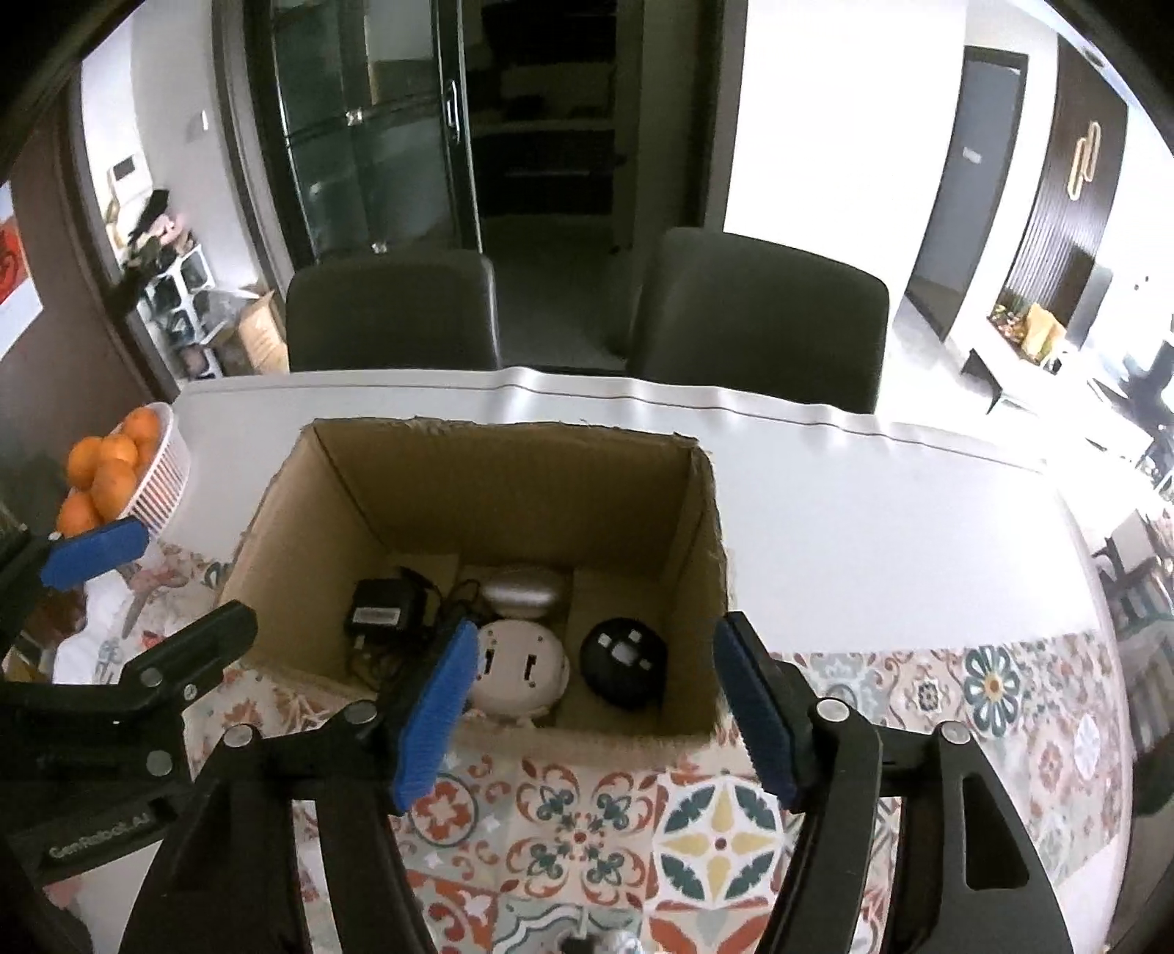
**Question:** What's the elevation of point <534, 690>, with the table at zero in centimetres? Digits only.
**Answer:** 4.6

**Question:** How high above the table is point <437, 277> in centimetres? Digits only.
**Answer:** 8.7

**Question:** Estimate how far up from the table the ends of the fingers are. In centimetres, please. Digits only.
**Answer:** 19.1

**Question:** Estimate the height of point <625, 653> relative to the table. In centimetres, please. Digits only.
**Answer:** 4.2

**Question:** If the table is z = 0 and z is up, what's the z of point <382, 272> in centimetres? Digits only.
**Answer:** 9.5

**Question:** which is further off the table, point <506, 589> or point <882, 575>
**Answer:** point <506, 589>

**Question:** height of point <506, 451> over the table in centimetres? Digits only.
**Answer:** 13.9

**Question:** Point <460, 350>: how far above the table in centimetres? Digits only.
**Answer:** 0.0

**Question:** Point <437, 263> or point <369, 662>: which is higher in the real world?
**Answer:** point <437, 263>

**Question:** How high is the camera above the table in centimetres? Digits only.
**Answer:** 31.8

